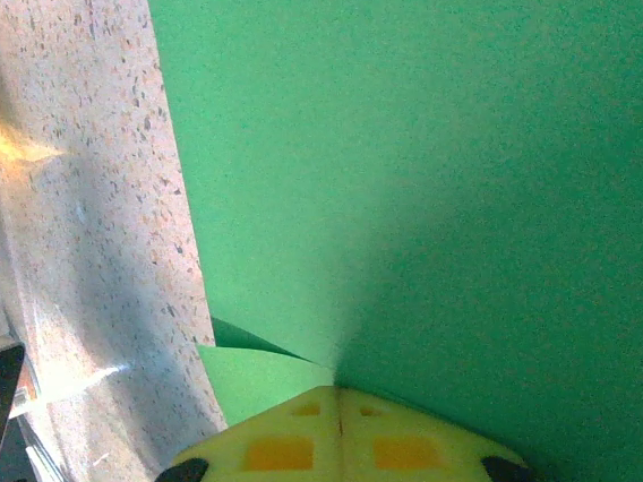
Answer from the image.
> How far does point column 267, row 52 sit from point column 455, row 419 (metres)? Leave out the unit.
0.072
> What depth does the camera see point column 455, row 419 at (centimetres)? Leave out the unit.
7.2
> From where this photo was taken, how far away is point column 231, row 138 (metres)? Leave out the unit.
0.096
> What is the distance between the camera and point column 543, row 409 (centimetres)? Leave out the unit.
6.0
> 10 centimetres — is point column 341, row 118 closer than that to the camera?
yes
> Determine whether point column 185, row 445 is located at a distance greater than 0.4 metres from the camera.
no
